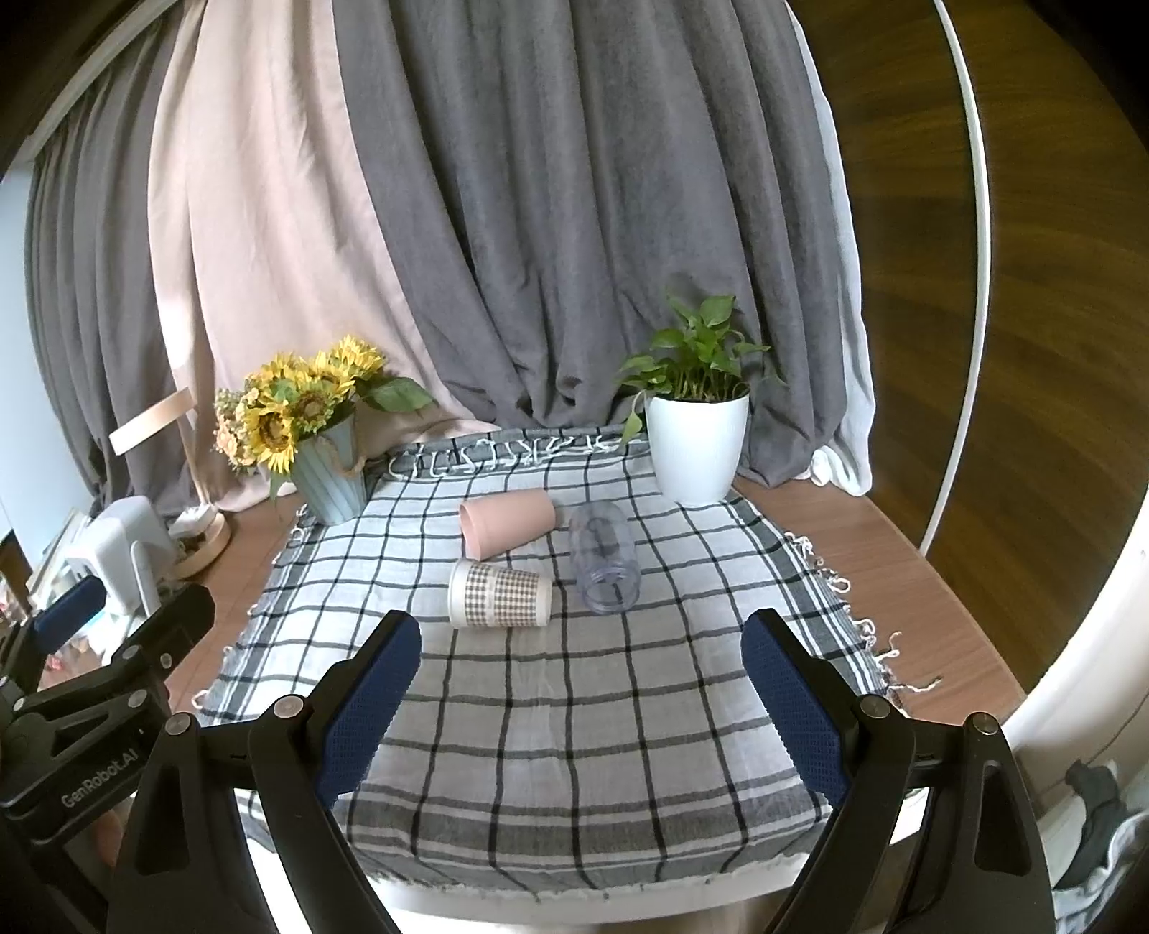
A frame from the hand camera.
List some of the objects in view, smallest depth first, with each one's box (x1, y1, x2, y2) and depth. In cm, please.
plaid tablecloth: [205, 432, 885, 897]; 30.4 cm
patterned paper cup: [448, 558, 552, 627]; 40.3 cm
clear plastic cup: [569, 501, 641, 615]; 41.3 cm
yellow flower bouquet: [215, 336, 433, 496]; 47.5 cm
pink cup: [460, 489, 557, 560]; 50.6 cm
green plant in white pot: [622, 295, 770, 507]; 54.9 cm
blue vase: [291, 414, 367, 525]; 57.3 cm

